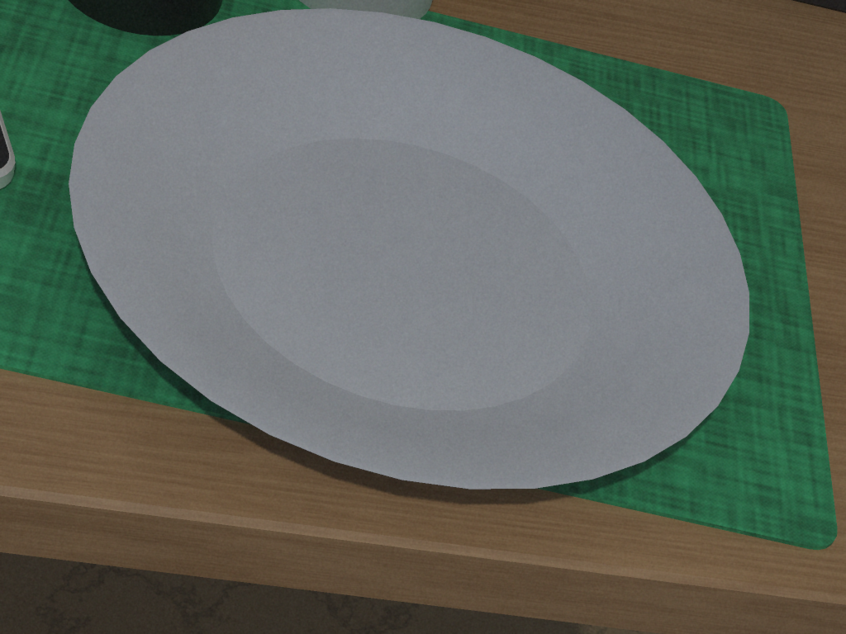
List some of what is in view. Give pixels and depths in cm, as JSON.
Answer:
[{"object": "plate", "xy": [409, 248], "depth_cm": 61.2}]

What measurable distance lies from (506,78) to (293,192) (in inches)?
3.83

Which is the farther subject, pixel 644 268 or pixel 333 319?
pixel 644 268

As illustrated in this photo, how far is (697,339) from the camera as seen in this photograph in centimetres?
59.3

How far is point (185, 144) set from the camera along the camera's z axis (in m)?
0.61

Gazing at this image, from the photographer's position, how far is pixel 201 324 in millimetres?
554

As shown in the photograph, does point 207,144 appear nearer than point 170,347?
No

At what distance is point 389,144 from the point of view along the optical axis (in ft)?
2.12

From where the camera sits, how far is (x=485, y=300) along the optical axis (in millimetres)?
603

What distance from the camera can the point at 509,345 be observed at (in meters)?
0.59

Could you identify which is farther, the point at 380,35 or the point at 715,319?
the point at 380,35

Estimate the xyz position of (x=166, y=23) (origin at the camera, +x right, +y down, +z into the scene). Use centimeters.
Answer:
(-9.0, -10.3, 66.3)

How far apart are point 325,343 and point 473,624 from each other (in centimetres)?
83.0

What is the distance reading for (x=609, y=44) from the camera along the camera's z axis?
736 millimetres

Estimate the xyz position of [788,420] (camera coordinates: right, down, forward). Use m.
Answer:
(0.117, 0.033, 0.604)

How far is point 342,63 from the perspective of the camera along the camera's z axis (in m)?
0.66

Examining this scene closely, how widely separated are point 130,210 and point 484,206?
12.7cm

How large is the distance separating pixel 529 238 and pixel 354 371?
9.6 cm
